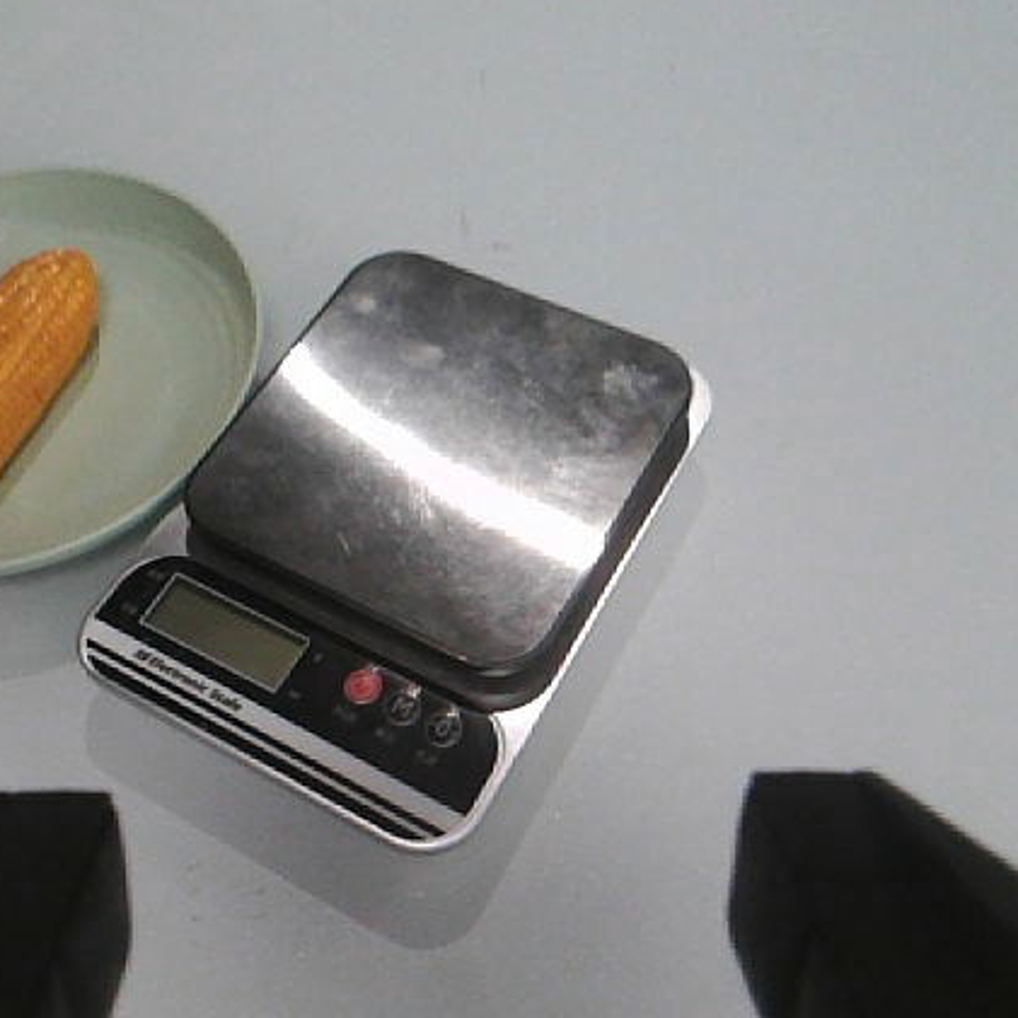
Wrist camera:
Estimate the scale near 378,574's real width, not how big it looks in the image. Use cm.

Roughly 14.1 centimetres

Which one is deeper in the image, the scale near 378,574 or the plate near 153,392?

The plate

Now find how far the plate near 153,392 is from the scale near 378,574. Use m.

Roughly 0.140 metres

